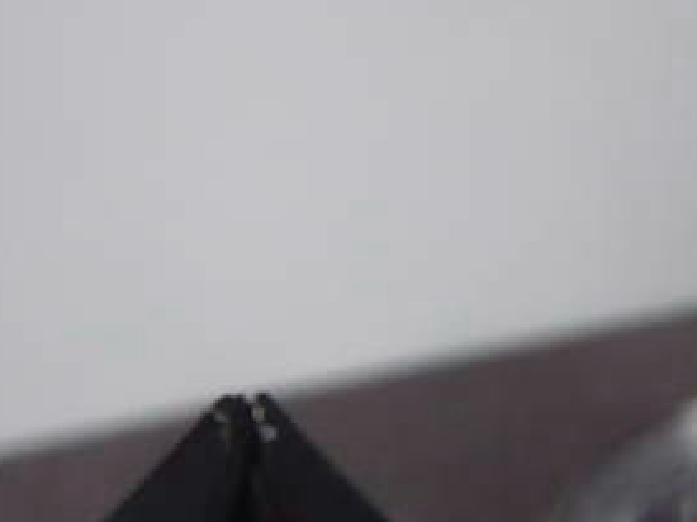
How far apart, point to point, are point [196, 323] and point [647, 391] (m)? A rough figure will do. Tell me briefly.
Somewhere around 0.31 m.
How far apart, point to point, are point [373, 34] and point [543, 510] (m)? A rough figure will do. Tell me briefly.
Somewhere around 0.33 m.
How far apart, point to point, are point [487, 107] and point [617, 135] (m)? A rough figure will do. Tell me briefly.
Somewhere around 0.10 m.
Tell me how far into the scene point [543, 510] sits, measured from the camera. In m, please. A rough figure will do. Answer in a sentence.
The camera is 0.67 m from point [543, 510].
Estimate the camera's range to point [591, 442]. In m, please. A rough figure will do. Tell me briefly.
Maybe 0.73 m.
